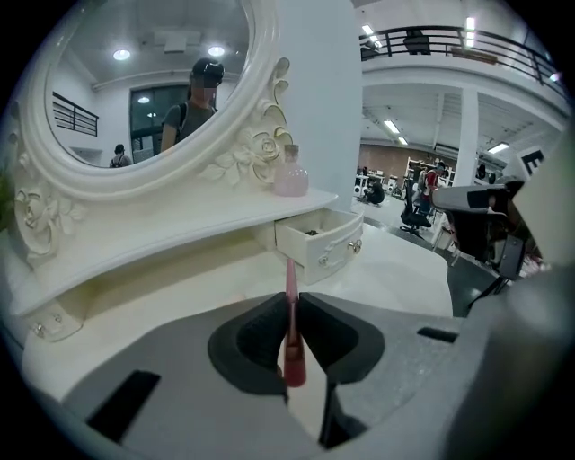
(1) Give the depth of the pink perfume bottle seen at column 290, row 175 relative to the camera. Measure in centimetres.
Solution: approx. 26.5cm
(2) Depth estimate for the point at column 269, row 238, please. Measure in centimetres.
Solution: approx. 25.3cm
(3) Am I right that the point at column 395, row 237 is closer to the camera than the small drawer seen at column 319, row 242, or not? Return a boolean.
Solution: false
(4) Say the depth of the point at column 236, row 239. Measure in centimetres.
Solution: approx. 29.2cm
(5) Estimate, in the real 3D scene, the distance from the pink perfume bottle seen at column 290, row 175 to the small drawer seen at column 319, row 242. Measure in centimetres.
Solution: approx. 16.0cm
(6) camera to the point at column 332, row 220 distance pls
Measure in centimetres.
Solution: approx. 30.5cm
